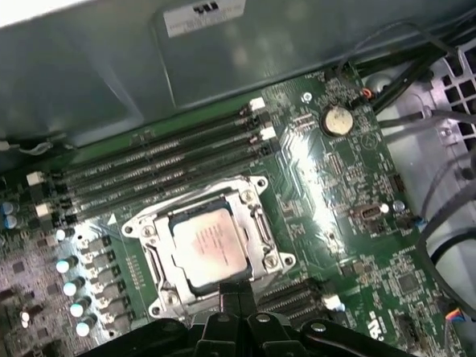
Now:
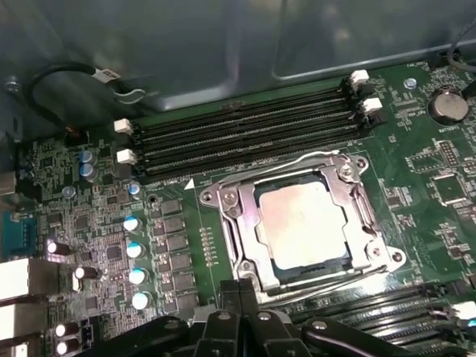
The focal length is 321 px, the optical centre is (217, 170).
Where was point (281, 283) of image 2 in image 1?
[197, 296]
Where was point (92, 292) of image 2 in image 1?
[41, 324]
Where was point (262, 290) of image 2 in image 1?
[182, 304]
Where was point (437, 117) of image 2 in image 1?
[328, 132]
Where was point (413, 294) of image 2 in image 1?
[299, 289]
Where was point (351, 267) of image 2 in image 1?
[252, 276]
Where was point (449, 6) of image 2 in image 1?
[330, 40]
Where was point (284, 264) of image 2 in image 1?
[197, 283]
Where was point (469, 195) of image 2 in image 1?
[348, 201]
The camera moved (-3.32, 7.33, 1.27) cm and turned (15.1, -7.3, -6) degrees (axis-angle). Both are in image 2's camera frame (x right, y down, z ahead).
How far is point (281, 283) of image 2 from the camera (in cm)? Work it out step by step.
Same point in image 1: (197, 296)
Lens distortion: small
With the camera's turn undone = (197, 296) rotated by (-15.1, 7.3, 6) degrees = (218, 406)
Shift in y = 406 - 283 = 123 px
Pixels from centre = 406 - 170 = 236 px
Depth = (focal length × move down - pixels from centre × move ahead) / shift = (321 × 7.33 - 236 × 1.27) / 123 = (2352.93 - 299.72) / 123 = 2053.21 / 123 = 16.7 cm
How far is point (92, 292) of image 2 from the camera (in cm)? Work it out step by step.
Same point in image 1: (41, 324)
Lens distortion: small
With the camera's turn undone = (41, 324) rotated by (-15.1, 7.3, 6) degrees = (46, 409)
Shift in y = 409 - 292 = 117 px
Pixels from centre = 409 - 170 = 239 px
Depth = (focal length × move down - pixels from centre × move ahead) / shift = (321 × 7.33 - 239 × 1.27) / 117 = (2352.93 - 303.53) / 117 = 2049.4 / 117 = 17.5 cm
